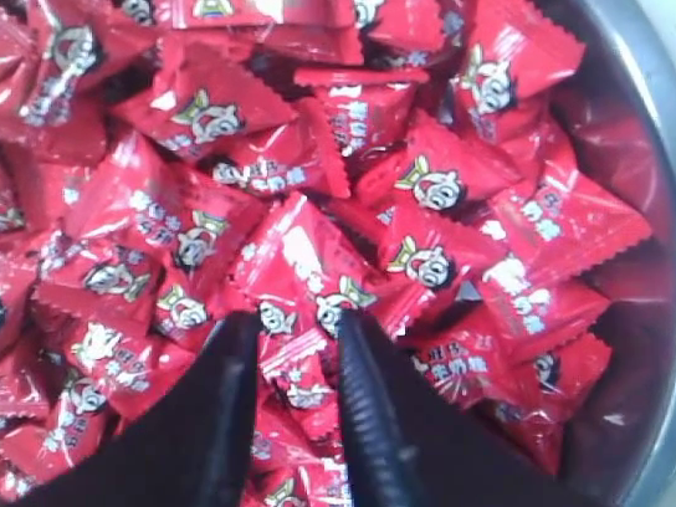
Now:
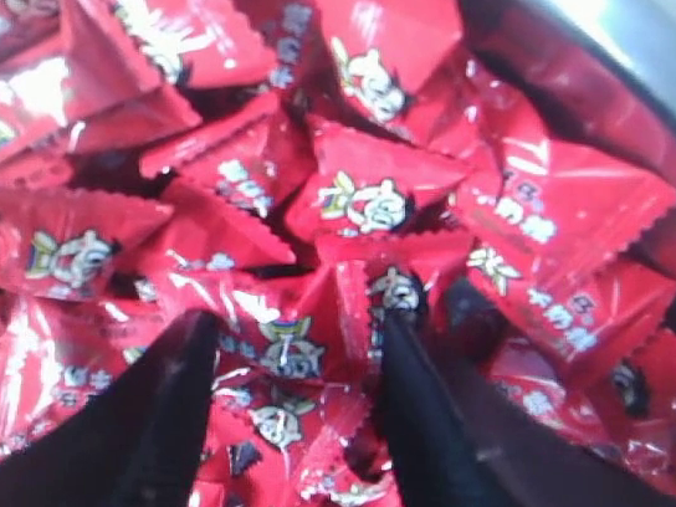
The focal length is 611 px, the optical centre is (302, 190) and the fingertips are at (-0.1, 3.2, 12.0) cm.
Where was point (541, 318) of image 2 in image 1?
[508, 303]
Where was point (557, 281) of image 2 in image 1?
[543, 274]
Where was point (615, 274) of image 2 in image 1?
[570, 285]
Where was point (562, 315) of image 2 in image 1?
[524, 304]
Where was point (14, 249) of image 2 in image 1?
[176, 94]
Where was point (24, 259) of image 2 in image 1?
[180, 104]
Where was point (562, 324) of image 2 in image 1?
[522, 311]
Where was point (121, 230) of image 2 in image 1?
[252, 115]
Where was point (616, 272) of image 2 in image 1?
[571, 284]
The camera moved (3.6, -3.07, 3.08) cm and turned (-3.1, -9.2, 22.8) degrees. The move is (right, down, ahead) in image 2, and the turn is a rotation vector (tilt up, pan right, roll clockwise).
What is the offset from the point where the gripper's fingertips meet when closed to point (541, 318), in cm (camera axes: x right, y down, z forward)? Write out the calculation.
In image 1: (508, 303)
Lens distortion: small
Without the rotation = (508, 303) rotated by (3.1, 9.2, -22.8) degrees = (645, 162)
Parallax in y = 162 − 318 = -156 px
Pixels from centre = 162 − 190 = -28 px
Depth = (focal length × move down − pixels from centre × move ahead) / parallax = (611 × (-3.07) − (-28) × 3.08) / (-156) = (-1875.77 − (-86.24)) / (-156) = -1789.53 / (-156) = 11.5 cm
Right of the camera = (x − centre x) × depth / focal length = (541 − 302) × 11.5 / 611 = 4.5 cm
Down from the camera = (y − centre y) × depth / focal length = (318 − 190) × 11.5 / 611 = 2.4 cm
From the fingertips = (right, down, depth) − fingertips = (4.5, 2.4, 11.5) − (-0.1, 3.2, 12.0) = (4.6, -0.8, -0.5) cm
Is that point where the fingertips would close? maybe
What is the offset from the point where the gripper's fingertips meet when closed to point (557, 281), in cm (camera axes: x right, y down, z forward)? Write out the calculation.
In image 1: (543, 274)
Lens distortion: small
Without the rotation = (543, 274) rotated by (3.1, 9.2, -22.8) degrees = (671, 119)
Parallax in y = 119 − 281 = -162 px
Pixels from centre = 119 − 190 = -71 px
Depth = (focal length × move down − pixels from centre × move ahead) / parallax = (611 × (-3.07) − (-71) × 3.08) / (-162) = (-1875.77 − (-218.68)) / (-162) = -1657.09 / (-162) = 10.2 cm
Right of the camera = (x − centre x) × depth / focal length = (557 − 302) × 10.2 / 611 = 4.3 cm
Down from the camera = (y − centre y) × depth / focal length = (281 − 190) × 10.2 / 611 = 1.5 cm
From the fingertips = (right, down, depth) − fingertips = (4.3, 1.5, 10.2) − (-0.1, 3.2, 12.0) = (4.4, -1.7, -1.8) cm
Is that point where the fingertips would close? no
